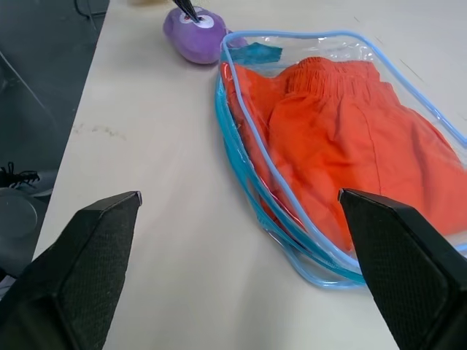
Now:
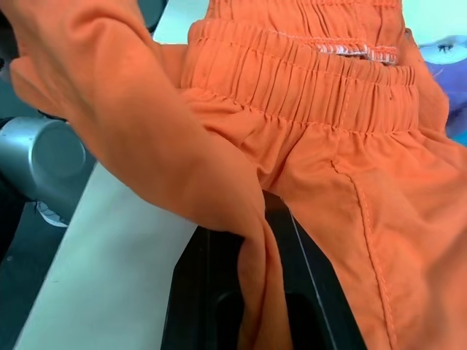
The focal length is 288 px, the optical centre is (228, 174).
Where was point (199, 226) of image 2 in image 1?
on the gripper
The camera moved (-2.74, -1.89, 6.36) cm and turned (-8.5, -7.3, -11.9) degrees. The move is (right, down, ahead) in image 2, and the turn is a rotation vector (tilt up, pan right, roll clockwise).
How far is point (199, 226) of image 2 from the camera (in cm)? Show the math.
Same point in image 1: it moves with the camera, so can't triangulate
Depth ~ 6.8 cm
